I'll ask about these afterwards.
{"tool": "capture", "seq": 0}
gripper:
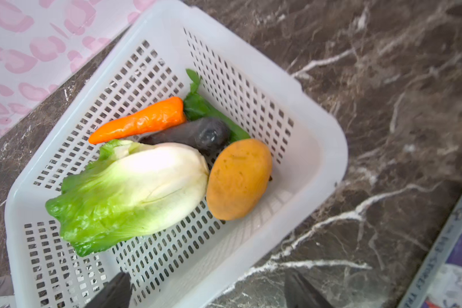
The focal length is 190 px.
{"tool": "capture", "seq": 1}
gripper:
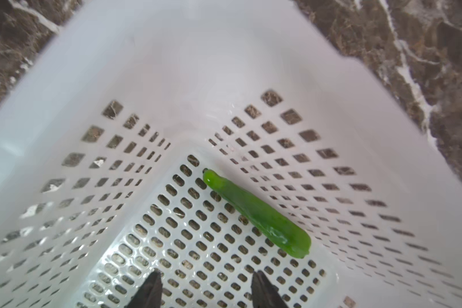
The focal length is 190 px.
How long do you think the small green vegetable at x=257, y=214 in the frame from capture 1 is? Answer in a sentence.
Tip to tip, the small green vegetable at x=257, y=214 in the frame from capture 1 measures about 4.0 in.
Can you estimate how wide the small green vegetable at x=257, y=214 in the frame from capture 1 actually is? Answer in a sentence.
Edge to edge, the small green vegetable at x=257, y=214 in the frame from capture 1 spans 0.7 in.
